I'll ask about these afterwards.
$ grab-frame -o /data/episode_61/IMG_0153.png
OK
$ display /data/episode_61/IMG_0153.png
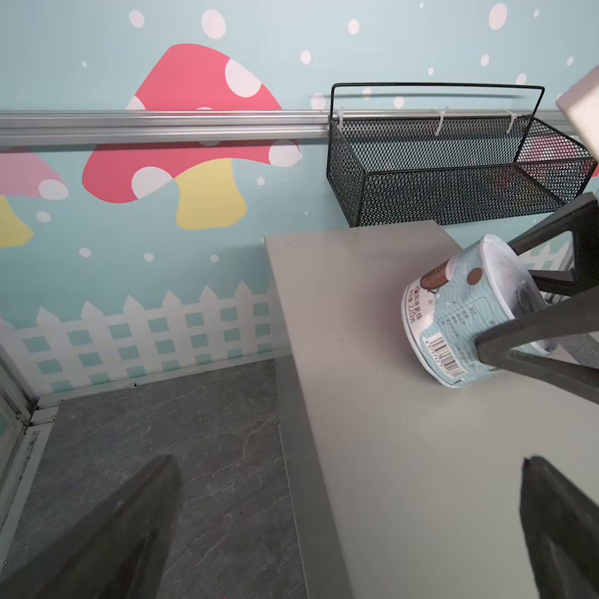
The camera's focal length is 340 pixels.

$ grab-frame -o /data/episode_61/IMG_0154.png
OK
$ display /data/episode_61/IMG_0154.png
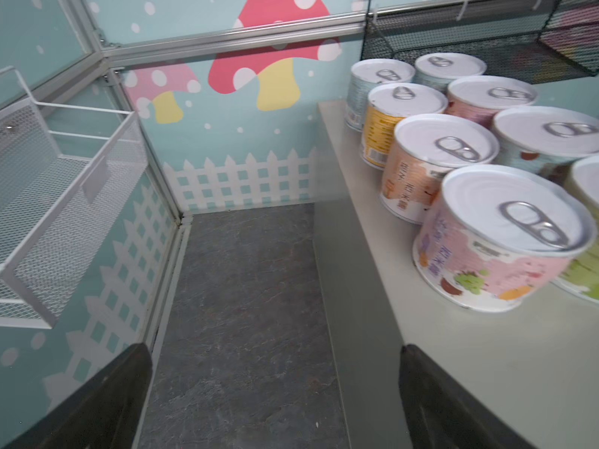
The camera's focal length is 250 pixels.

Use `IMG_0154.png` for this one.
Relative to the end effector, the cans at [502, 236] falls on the right.
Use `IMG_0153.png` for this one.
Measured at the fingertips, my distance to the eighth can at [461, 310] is 5.0 in.
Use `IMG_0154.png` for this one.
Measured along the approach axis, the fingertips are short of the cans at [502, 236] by 2.3 in.
